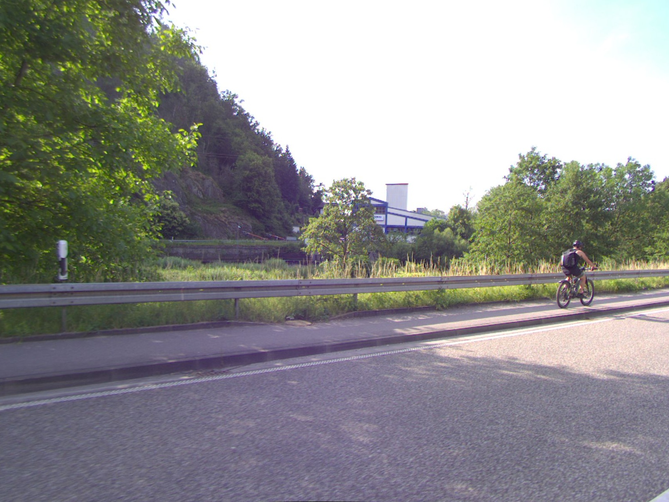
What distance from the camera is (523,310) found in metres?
10.2

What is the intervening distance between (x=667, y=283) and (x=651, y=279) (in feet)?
3.99

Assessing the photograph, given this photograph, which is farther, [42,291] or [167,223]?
[167,223]

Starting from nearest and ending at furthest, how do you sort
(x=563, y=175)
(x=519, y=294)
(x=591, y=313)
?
(x=591, y=313)
(x=519, y=294)
(x=563, y=175)

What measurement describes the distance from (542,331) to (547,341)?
1.21 metres

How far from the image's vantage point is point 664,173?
73.6m

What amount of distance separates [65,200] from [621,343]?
10.3 metres

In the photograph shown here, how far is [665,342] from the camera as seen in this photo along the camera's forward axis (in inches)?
293

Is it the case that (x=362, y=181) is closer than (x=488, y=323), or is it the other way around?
(x=488, y=323)

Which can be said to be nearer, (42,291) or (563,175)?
(42,291)

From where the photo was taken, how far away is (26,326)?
571 cm

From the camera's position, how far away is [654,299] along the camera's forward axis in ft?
45.5

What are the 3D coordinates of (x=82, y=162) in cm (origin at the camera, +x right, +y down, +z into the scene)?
(-433, -145, 695)

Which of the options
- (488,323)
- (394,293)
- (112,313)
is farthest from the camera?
(394,293)

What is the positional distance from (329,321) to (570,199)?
124ft

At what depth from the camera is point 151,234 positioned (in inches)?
366

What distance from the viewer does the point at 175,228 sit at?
257 feet

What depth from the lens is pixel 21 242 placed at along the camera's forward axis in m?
7.57

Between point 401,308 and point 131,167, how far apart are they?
6829 millimetres

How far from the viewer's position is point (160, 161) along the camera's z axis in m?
9.39

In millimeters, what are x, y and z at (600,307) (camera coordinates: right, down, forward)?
(7374, 1499, 11634)

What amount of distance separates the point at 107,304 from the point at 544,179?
142 ft

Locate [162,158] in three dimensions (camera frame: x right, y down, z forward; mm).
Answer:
(-3930, -2037, 9316)
